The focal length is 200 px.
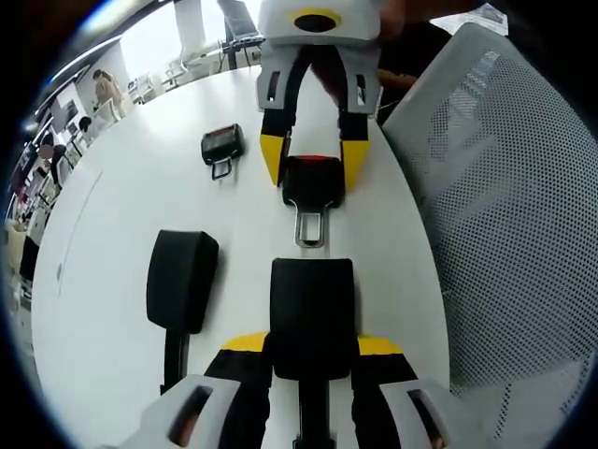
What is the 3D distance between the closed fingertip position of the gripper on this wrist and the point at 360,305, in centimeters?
4.0

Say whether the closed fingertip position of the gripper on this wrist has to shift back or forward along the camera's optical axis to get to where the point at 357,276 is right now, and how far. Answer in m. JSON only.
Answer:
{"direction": "forward", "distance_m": 0.026}

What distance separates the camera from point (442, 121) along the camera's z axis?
158mm

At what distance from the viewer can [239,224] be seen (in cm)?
16.1

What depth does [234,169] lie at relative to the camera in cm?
19.0

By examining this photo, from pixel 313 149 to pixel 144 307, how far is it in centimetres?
23.4

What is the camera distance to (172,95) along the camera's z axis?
1.220 feet

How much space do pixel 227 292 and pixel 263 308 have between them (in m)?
0.030

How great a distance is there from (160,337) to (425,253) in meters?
0.237

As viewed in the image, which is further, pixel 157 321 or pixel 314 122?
pixel 314 122

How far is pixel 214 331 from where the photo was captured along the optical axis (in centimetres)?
12.1

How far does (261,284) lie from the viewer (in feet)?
0.453

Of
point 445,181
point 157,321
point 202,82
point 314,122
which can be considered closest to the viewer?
point 157,321

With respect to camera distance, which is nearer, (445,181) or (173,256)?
(173,256)

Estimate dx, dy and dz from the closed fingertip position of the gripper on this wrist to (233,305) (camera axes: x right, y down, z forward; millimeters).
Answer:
(-57, -9, 15)

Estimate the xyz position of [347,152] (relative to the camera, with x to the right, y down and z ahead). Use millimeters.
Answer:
(33, -69, 148)

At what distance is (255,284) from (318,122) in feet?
0.711

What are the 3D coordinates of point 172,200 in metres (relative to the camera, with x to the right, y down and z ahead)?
(-0.143, -0.039, 0.173)

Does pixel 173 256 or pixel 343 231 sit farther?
pixel 343 231

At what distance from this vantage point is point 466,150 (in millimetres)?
140

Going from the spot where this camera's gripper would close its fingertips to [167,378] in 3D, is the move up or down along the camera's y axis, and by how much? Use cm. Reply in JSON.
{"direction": "down", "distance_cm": 5.3}

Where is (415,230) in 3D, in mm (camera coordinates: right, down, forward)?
(98, -6, 160)

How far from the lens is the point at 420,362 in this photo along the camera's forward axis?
0.110 meters

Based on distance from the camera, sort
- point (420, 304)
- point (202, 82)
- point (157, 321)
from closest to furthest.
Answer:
point (157, 321) → point (420, 304) → point (202, 82)

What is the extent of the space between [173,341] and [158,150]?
27.4cm

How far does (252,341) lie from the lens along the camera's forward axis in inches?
3.49

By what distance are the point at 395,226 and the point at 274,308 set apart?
0.121 m
